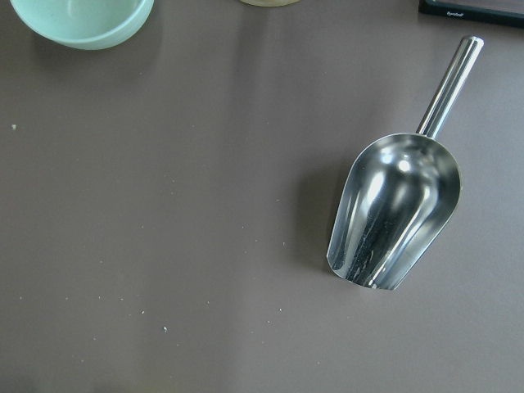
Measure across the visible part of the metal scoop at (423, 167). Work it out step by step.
True size ≈ 8.1 cm
Edges: (383, 137), (458, 194)
Size in pixels = √((458 − 383)² + (194 − 137)²) = 94 px
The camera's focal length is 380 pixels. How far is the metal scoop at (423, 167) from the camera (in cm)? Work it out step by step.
Depth = focal length × true size / size in pixels = 380 × 8.1 / 94 = 32.7 cm
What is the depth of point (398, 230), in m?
0.347
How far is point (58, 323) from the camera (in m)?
0.370
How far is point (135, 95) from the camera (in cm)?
38.3
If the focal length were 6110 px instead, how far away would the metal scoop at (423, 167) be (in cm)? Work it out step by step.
Depth = focal length × true size / size in pixels = 6110 × 8.1 / 94 = 526.5 cm
